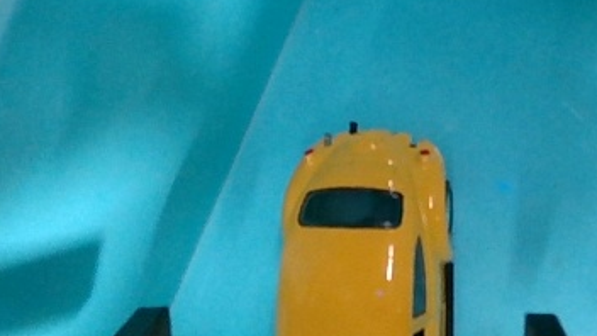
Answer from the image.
Say how the jaws should travel, in their own frame, to arrive at the bin located at column 53, row 22. Measure in mm. Roughly is fine. Reply in plain English.
51 mm left, 77 mm up and 37 mm back to reach the bin located at column 53, row 22.
